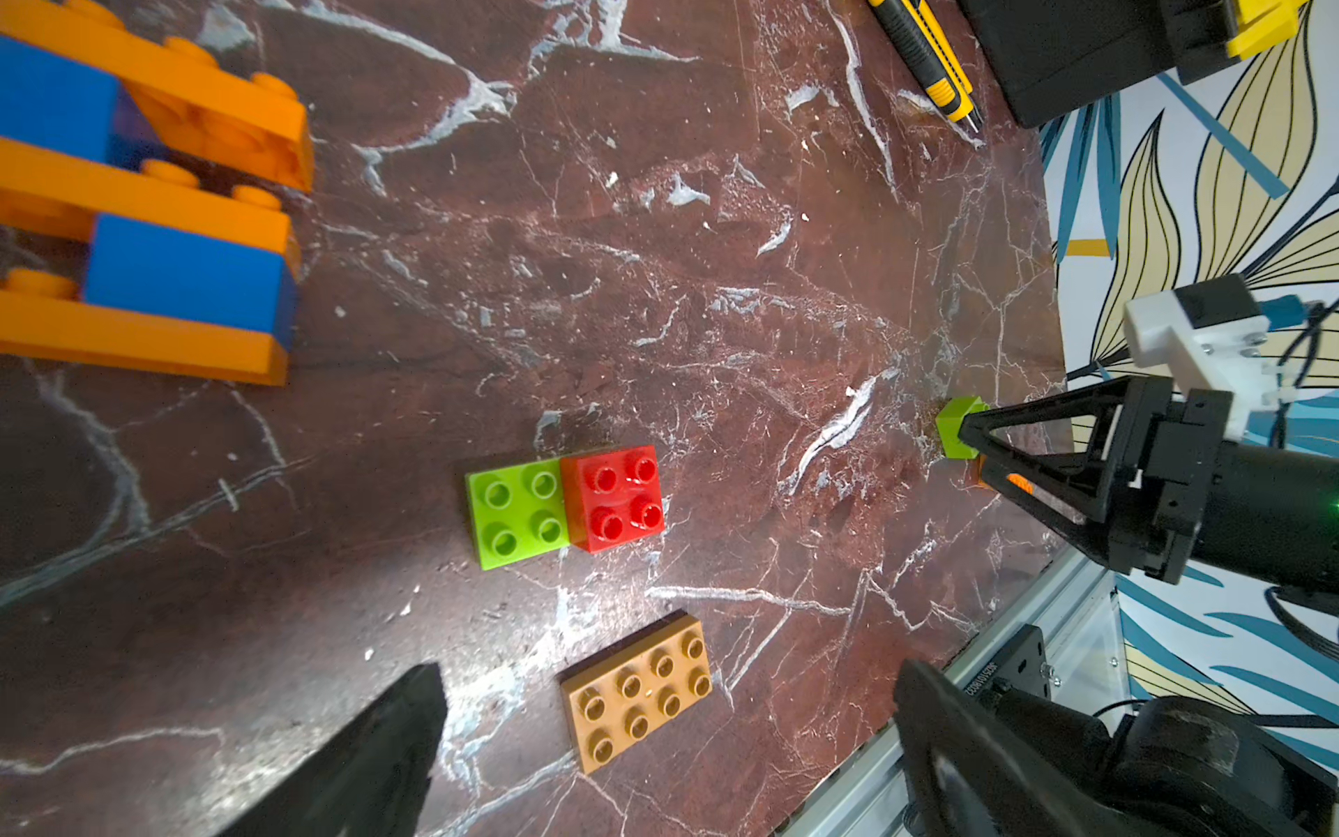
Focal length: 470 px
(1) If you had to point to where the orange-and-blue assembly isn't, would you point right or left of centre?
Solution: right
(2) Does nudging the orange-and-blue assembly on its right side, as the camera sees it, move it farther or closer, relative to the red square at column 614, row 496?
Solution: farther
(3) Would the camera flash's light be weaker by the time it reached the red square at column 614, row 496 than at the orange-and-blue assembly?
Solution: yes
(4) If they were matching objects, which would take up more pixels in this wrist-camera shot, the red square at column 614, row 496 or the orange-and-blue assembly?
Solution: the orange-and-blue assembly
